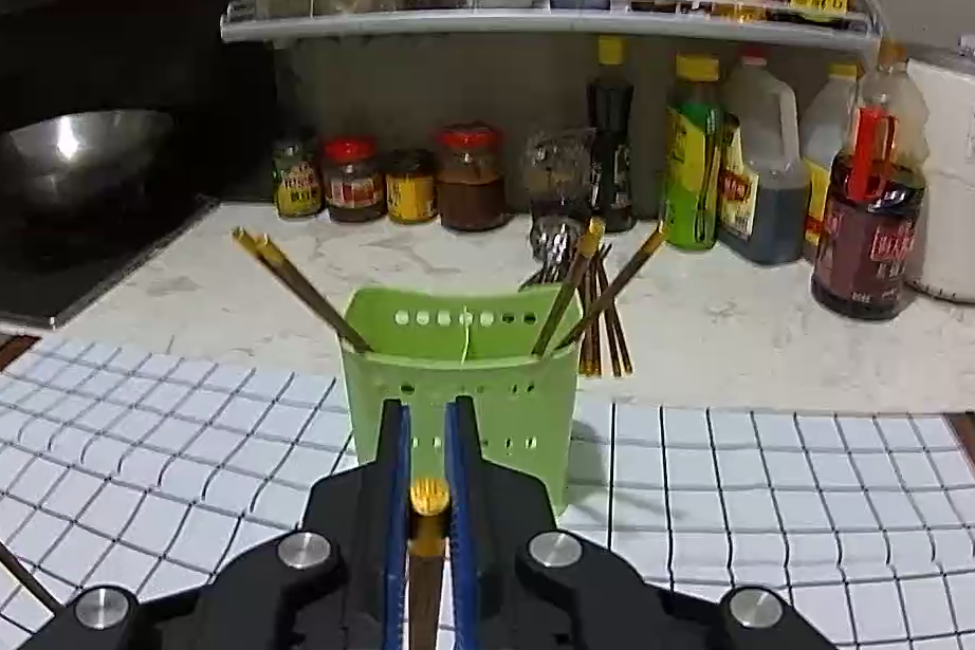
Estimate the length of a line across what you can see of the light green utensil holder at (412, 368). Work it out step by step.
Physical size ≈ 13.2 cm
Edges: (349, 399), (574, 399)
Size in pixels = 574 − 349 = 225 px
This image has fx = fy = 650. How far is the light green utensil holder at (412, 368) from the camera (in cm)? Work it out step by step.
Depth = focal length × physical size / size in pixels = 650 × 13.2 / 225 = 38.1 cm
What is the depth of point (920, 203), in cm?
53.2
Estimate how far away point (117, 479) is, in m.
0.433
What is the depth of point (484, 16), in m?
0.680
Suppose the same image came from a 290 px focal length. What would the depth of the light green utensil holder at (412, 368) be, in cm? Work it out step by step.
Depth = focal length × physical size / size in pixels = 290 × 13.2 / 225 = 17.0 cm
